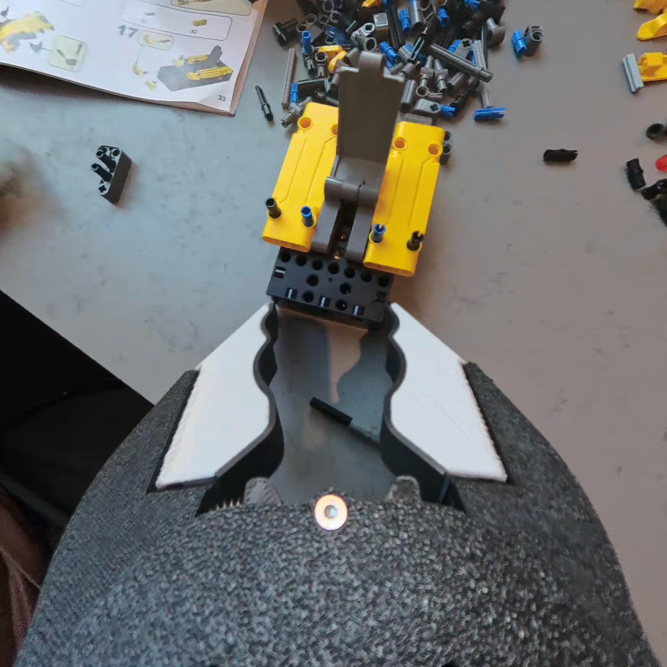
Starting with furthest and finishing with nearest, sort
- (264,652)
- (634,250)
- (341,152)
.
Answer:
(634,250) > (341,152) > (264,652)

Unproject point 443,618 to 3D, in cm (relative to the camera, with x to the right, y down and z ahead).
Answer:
(1.6, 4.1, 4.0)

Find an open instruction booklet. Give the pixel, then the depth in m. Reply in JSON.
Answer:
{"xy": [126, 54], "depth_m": 0.179}

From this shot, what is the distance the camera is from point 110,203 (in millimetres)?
169

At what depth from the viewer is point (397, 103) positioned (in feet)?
0.326

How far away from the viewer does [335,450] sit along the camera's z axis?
0.143 metres

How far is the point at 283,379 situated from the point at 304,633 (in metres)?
0.115

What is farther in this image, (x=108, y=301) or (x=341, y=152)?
(x=108, y=301)

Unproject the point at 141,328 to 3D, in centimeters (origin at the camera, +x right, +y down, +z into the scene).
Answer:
(-10.7, -0.3, 15.7)

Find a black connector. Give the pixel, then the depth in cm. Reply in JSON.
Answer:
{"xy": [112, 173], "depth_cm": 16.3}

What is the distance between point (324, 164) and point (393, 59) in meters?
0.107

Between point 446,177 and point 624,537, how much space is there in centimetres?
20.3

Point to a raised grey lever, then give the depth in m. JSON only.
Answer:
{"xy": [364, 108], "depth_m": 0.104}

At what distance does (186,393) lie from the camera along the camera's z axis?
82 millimetres

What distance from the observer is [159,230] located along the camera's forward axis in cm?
16.5

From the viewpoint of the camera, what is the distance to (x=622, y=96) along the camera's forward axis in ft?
0.546

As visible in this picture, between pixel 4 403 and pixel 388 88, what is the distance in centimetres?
39.5

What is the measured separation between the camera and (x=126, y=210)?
0.551 feet

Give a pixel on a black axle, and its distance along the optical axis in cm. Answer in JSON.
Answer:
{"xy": [330, 411], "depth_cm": 14.1}

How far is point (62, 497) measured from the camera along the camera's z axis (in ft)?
0.740

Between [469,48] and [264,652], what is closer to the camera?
[264,652]
